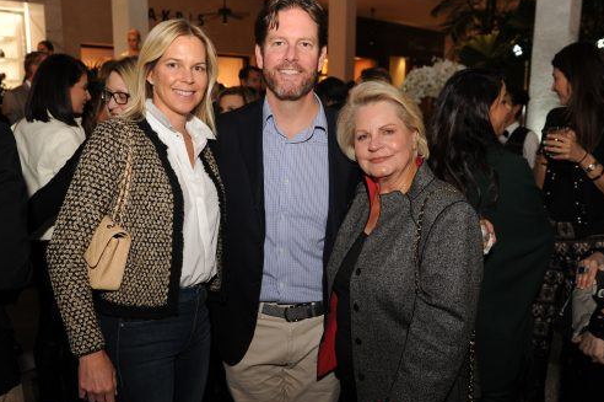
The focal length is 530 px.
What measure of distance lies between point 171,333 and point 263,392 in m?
0.53

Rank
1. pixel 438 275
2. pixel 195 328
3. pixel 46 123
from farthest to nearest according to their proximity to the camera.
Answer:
1. pixel 46 123
2. pixel 195 328
3. pixel 438 275

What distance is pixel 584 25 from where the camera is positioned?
7337 mm

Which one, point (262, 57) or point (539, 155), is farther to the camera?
point (539, 155)

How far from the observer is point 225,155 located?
2.03 m

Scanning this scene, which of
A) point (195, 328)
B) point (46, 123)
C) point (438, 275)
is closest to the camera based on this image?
point (438, 275)

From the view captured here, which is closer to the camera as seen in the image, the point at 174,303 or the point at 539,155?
the point at 174,303

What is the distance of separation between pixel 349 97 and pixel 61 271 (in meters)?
1.10

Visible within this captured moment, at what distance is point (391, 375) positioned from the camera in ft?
5.55

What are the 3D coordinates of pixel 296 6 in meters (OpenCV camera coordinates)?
(-0.02, -0.72, 1.98)

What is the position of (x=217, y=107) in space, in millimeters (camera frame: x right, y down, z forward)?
(-678, -749, 4230)

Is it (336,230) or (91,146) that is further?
(336,230)

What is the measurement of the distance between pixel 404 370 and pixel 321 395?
615 mm

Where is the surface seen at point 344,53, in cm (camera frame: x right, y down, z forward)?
(93, -325, 1174)

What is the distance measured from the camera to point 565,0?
4912mm

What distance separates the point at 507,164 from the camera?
2.14 m

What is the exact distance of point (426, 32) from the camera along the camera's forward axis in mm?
20589

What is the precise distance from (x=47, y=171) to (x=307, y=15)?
1.81m

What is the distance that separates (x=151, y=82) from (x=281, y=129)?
0.51 meters

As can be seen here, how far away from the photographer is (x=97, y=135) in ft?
5.30

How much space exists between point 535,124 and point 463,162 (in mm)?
3356

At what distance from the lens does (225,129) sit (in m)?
2.07

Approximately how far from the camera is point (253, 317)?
1994mm
